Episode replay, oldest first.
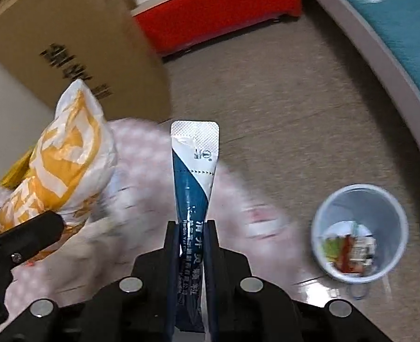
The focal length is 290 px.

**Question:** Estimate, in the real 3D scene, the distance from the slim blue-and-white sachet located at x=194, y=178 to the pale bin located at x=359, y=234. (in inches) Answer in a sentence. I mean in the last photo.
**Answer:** The 3D distance between the slim blue-and-white sachet located at x=194, y=178 and the pale bin located at x=359, y=234 comes to 33.6 in.

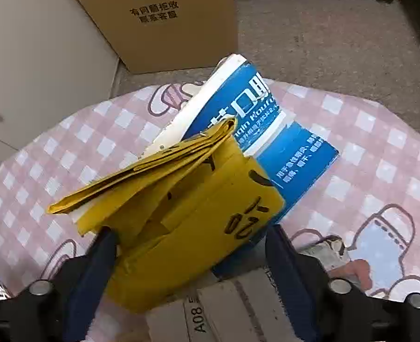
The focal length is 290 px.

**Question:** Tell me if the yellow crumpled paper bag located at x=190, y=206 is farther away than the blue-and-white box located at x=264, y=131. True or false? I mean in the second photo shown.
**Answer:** False

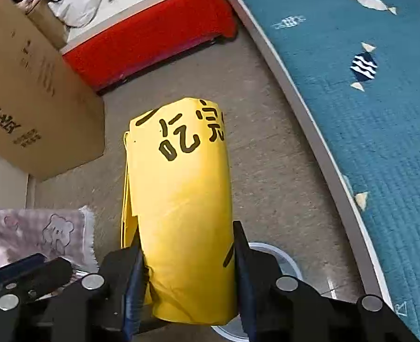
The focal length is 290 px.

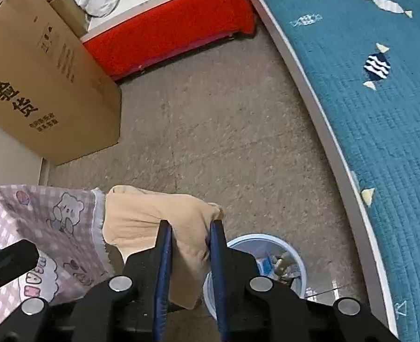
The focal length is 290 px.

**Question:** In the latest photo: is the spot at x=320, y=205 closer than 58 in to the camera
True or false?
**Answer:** True

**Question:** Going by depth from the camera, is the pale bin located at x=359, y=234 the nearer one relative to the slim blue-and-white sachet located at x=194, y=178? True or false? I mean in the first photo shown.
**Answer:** False

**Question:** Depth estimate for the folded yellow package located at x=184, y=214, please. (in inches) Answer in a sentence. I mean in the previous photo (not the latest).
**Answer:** The range from the camera to the folded yellow package located at x=184, y=214 is 3.9 in.

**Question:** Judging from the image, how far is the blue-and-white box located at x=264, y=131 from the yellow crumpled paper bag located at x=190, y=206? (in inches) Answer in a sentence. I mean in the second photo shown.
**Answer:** The actual distance between the blue-and-white box located at x=264, y=131 and the yellow crumpled paper bag located at x=190, y=206 is close to 3.0 in.

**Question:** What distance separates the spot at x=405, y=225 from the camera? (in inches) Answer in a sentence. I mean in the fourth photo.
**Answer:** Looking through the camera, the spot at x=405, y=225 is about 16.8 in away.

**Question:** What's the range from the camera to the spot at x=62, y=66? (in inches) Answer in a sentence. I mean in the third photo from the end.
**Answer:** In camera coordinates, the spot at x=62, y=66 has a depth of 28.2 in.

